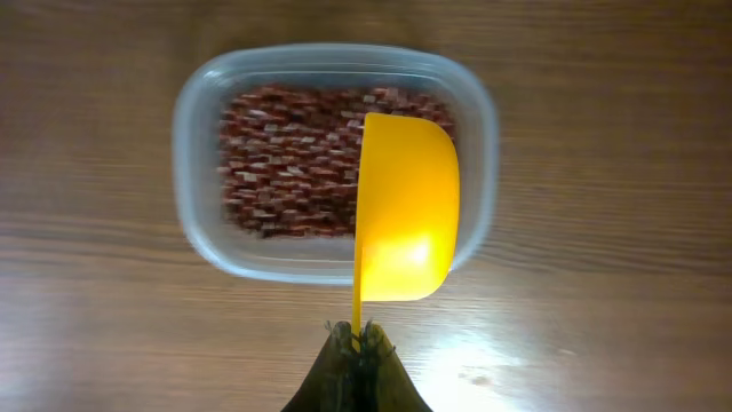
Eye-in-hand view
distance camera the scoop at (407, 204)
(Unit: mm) 101mm
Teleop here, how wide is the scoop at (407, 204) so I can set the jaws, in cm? 2.9cm
